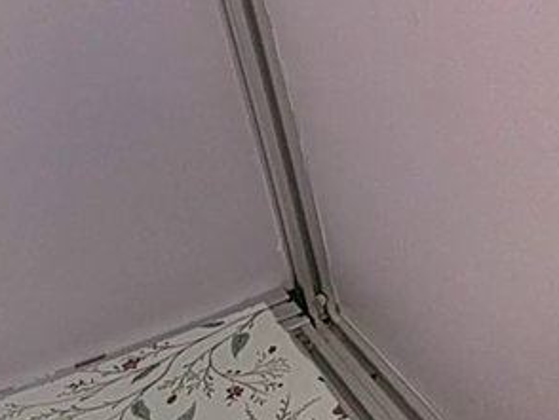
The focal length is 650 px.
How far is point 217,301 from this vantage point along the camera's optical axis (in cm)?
59.3

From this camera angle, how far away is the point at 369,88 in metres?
0.370

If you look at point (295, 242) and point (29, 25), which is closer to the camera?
point (29, 25)

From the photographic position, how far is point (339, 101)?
0.424 meters

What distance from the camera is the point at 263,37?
0.507 m

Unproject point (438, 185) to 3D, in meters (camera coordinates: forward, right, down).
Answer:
(0.330, 0.082, -0.013)

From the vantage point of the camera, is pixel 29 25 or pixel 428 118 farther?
pixel 29 25

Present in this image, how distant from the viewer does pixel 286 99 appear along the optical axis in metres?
0.524

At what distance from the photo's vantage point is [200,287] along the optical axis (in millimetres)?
584

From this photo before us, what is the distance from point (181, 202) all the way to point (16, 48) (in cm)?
19.1

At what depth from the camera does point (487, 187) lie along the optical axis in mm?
286

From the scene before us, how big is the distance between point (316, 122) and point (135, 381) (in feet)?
0.814

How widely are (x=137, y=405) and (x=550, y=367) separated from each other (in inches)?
12.26

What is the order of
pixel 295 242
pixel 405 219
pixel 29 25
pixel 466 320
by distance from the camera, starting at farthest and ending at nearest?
pixel 295 242
pixel 29 25
pixel 405 219
pixel 466 320

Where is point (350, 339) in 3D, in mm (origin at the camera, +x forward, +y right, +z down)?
(515, 58, 104)

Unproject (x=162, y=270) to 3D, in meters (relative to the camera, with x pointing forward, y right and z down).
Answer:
(0.566, -0.103, 0.054)

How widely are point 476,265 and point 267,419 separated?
190mm

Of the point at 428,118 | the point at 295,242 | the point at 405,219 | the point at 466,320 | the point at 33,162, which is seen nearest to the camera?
the point at 428,118

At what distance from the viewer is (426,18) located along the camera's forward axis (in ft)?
0.939

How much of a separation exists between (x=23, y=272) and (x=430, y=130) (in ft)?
1.205

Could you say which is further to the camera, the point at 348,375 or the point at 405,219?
the point at 348,375

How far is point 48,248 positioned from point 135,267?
0.079m

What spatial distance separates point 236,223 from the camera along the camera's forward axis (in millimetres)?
578
